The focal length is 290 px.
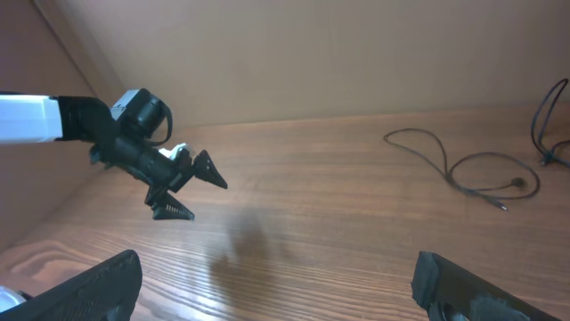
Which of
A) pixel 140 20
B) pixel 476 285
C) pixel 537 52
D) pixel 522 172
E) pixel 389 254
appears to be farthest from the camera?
pixel 140 20

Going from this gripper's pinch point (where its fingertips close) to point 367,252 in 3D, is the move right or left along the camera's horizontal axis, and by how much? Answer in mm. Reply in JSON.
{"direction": "right", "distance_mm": 145}

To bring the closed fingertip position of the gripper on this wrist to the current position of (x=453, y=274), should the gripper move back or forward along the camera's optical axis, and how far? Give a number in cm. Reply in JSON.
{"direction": "back", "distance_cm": 1.7}

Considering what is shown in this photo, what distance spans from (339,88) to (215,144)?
427 millimetres

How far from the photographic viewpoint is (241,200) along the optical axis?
0.683 m

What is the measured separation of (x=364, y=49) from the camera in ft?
2.445

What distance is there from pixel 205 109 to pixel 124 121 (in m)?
0.618

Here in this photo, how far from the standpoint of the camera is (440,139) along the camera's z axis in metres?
0.672

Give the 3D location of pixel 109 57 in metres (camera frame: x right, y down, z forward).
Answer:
(-0.617, -0.366, 1.027)

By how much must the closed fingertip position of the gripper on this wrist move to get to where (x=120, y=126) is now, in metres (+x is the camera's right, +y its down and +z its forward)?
(-0.242, -0.085, 0.336)

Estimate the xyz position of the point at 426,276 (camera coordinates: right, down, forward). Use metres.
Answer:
(0.046, 0.037, 0.091)

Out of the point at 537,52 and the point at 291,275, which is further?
the point at 537,52

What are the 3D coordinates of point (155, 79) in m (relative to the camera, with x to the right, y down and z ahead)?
(-0.454, -0.286, 1.030)

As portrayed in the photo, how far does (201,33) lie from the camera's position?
85.9 centimetres

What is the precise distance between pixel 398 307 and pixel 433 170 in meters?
0.307

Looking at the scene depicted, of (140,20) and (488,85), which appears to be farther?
(140,20)

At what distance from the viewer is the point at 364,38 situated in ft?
2.388

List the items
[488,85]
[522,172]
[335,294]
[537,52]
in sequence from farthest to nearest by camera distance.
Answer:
[488,85] → [537,52] → [522,172] → [335,294]

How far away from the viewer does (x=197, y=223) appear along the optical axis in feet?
2.169

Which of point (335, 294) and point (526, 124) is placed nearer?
point (335, 294)

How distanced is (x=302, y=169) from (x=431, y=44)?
1.420 feet

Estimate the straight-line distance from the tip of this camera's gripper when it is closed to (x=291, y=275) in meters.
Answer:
0.430

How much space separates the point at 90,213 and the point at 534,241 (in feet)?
3.275

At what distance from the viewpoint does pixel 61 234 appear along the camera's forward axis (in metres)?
0.768

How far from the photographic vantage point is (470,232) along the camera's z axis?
18.44 inches

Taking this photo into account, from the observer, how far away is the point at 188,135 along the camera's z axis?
105.7cm

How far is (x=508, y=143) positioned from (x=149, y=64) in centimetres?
105.8
